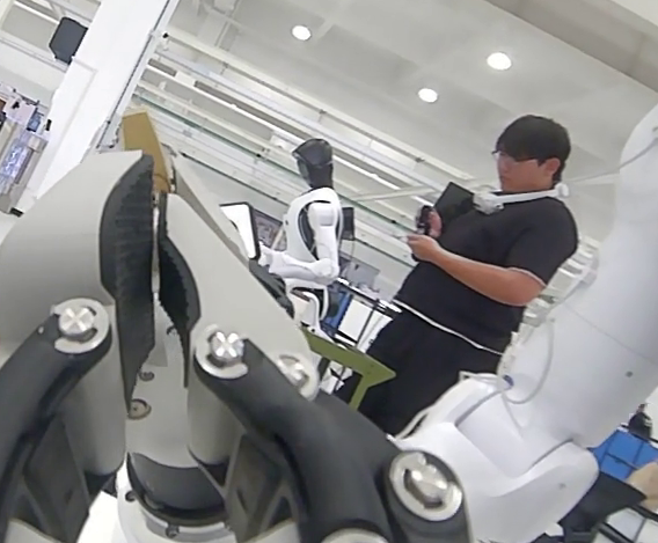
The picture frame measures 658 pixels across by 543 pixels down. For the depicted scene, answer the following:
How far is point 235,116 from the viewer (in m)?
5.91

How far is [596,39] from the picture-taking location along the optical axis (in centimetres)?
468.1

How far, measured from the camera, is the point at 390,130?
6519 millimetres

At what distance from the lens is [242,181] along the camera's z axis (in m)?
5.98

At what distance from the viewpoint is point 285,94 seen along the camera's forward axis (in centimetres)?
600.4

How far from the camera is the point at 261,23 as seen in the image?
5857 mm

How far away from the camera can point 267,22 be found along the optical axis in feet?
19.12
